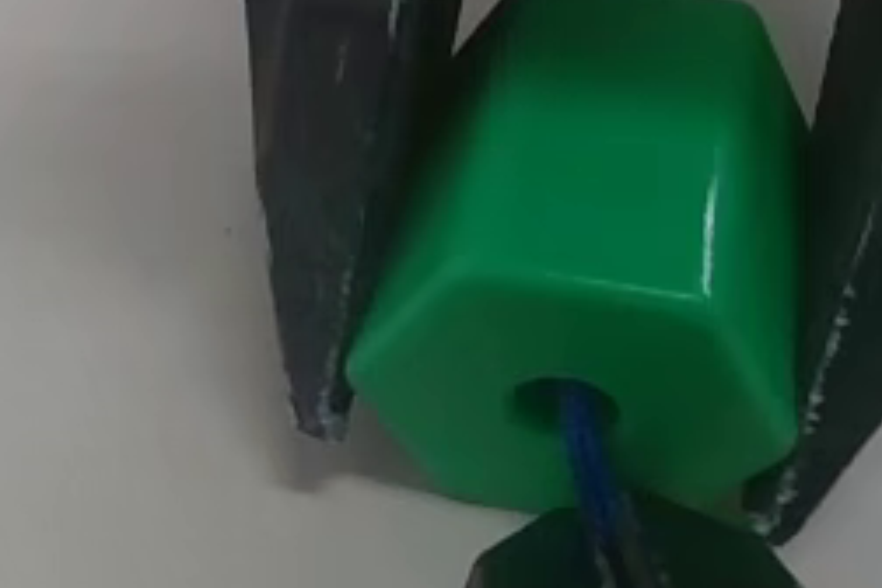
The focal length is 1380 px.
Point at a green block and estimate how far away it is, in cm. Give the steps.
Location: (596, 232)
Opposite edges: (400, 239), (791, 248)
Apparent size = √((791 - 400)² + (248 - 239)²) = 391 px
True size ≈ 2.7 cm
Distance = focal length · true size / apparent size = 1380 · 2.7 / 391 = 9.5 cm
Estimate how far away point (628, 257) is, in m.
0.087
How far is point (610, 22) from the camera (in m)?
0.097
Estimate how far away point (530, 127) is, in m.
0.092
